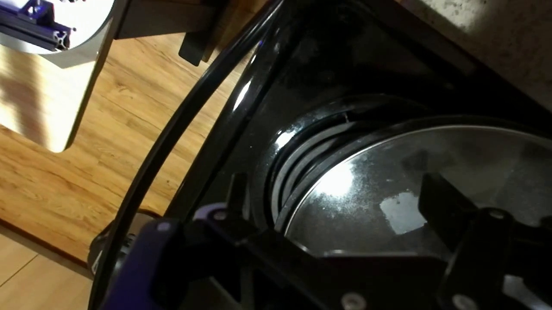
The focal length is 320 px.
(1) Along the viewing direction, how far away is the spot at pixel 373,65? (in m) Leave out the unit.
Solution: 0.277
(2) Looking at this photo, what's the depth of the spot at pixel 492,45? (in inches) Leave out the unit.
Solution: 12.2
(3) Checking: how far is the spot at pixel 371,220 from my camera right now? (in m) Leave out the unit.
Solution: 0.243
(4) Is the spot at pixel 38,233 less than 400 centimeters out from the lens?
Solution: yes
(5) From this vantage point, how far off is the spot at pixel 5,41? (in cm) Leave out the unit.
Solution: 40.7
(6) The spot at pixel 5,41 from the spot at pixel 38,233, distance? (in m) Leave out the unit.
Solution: 1.583
